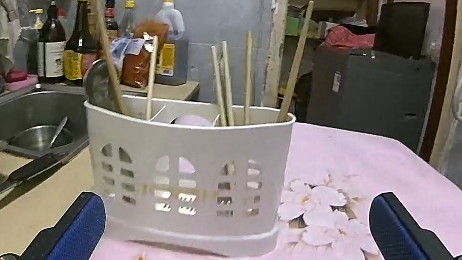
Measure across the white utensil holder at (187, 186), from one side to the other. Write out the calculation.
True size ≈ 14.0 cm
Edge pixels: (178, 246), (190, 101)
Size in the image = √((190 − 178)² + (246 − 101)²) = 145 px
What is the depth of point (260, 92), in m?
1.01
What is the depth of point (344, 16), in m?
2.14
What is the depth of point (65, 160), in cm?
38.4
